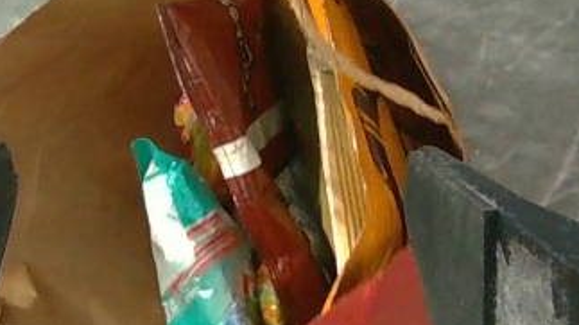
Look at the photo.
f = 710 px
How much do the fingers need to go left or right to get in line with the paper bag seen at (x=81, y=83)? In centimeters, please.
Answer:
9.9 centimeters left
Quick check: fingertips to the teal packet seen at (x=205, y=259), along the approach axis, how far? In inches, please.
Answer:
3.1 inches
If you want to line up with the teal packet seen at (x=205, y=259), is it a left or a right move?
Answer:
left
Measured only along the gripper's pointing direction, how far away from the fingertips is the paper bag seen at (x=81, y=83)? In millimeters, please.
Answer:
205 millimeters
